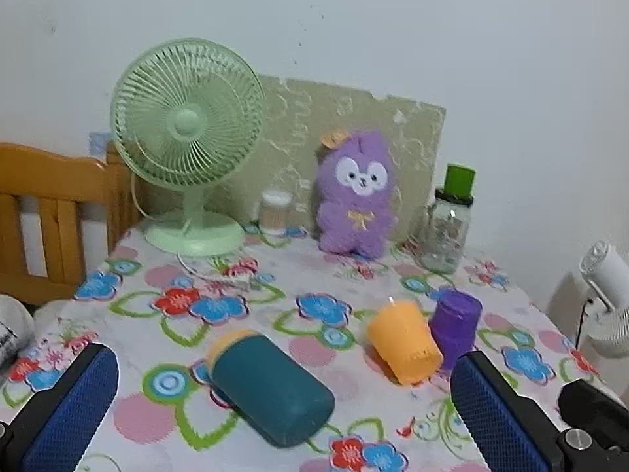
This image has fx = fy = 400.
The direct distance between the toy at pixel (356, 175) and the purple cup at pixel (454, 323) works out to 0.347 metres.
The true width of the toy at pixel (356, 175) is 0.125 metres.
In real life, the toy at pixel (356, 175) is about 0.214 metres long.
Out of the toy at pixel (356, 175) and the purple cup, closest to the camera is the purple cup.
